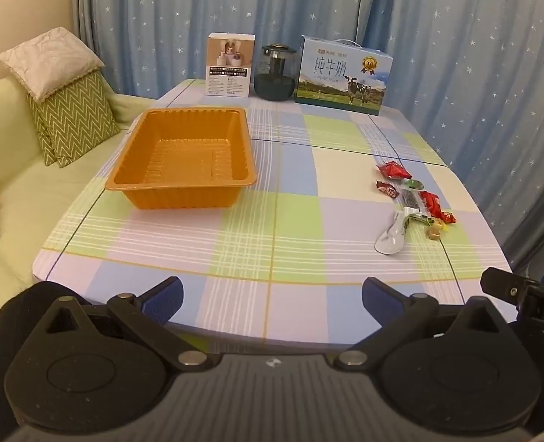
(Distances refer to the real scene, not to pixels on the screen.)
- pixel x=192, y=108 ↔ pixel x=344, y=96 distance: 47.0 centimetres
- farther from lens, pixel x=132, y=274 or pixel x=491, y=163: pixel x=491, y=163
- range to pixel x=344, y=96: 74.7 centimetres
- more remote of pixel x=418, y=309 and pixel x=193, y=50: pixel x=193, y=50
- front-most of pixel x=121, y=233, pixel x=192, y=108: pixel x=121, y=233
